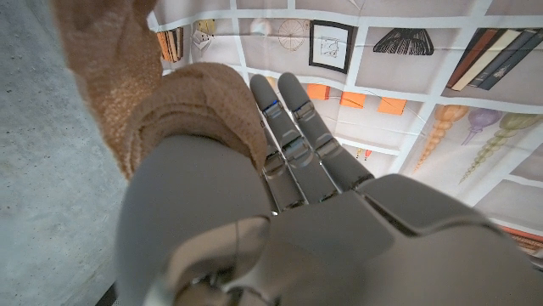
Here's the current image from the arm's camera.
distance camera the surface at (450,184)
The camera is 54 cm from the surface at (450,184).
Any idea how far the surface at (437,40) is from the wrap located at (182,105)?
I get 53 cm.
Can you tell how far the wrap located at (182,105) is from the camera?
I'd say 7 cm.
